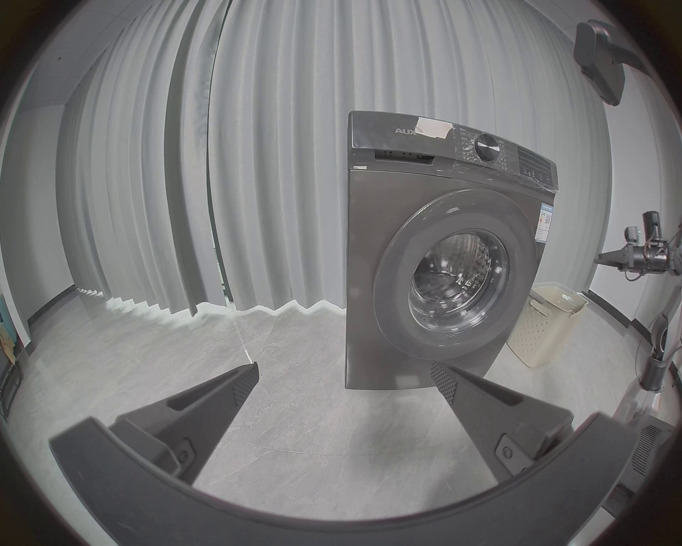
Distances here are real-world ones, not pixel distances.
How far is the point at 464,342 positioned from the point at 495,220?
0.386 m

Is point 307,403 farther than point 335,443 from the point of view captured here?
Yes

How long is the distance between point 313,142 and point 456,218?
72.7 cm

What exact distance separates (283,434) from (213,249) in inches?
36.57

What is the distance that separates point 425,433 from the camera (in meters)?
0.460

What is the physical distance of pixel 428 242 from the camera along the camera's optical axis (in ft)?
1.274

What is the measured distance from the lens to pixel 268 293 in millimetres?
1048

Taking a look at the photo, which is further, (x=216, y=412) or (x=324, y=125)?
(x=324, y=125)

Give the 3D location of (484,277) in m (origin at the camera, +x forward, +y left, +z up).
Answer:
(0.487, -0.452, -0.015)

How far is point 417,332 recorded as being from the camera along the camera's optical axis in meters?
0.499

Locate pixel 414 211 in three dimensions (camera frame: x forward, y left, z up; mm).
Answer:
(367, -158, 131)

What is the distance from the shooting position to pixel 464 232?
381mm

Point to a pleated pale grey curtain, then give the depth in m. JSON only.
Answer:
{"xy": [284, 141], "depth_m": 0.736}

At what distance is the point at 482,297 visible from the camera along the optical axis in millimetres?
494

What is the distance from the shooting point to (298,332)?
941 mm

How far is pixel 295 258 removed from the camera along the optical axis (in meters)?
0.984

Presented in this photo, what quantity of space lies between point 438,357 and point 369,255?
42.2 centimetres

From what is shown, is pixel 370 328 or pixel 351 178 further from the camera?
pixel 370 328
